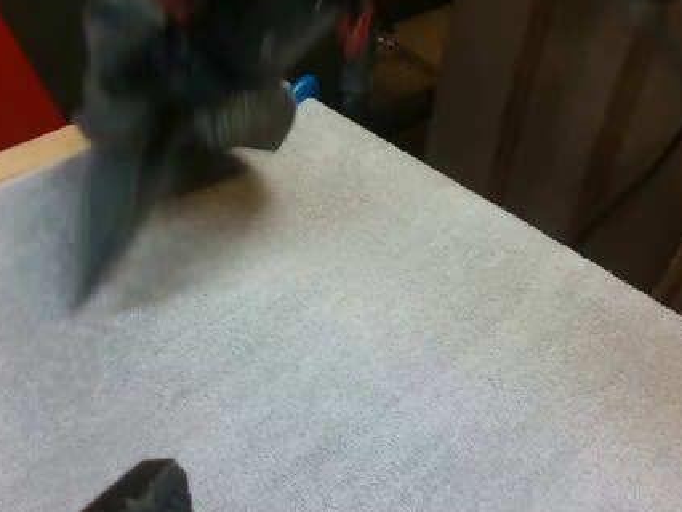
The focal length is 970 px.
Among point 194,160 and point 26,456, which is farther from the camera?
point 194,160

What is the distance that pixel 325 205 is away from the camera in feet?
2.407

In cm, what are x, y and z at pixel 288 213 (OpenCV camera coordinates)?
(-3.8, -3.1, 72.0)

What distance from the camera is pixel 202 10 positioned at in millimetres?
483

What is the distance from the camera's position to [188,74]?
20.45 inches

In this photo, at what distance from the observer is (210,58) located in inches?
19.86

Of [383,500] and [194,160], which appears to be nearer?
[383,500]

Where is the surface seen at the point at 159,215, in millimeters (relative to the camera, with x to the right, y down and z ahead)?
(-126, -28, 696)

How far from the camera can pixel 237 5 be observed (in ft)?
1.550

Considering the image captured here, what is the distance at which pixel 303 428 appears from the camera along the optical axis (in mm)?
559

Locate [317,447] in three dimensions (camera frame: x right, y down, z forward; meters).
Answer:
(-0.013, 0.108, 0.549)

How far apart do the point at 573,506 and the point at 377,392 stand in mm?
134

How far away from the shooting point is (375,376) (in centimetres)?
59.9

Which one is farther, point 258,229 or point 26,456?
point 258,229

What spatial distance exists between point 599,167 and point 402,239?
2.710ft

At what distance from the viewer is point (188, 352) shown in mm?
594

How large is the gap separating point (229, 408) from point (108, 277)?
134mm

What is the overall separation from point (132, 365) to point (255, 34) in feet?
0.703

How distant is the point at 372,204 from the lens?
745 mm

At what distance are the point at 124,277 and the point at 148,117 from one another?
13.3cm

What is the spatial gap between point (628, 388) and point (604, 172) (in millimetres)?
886
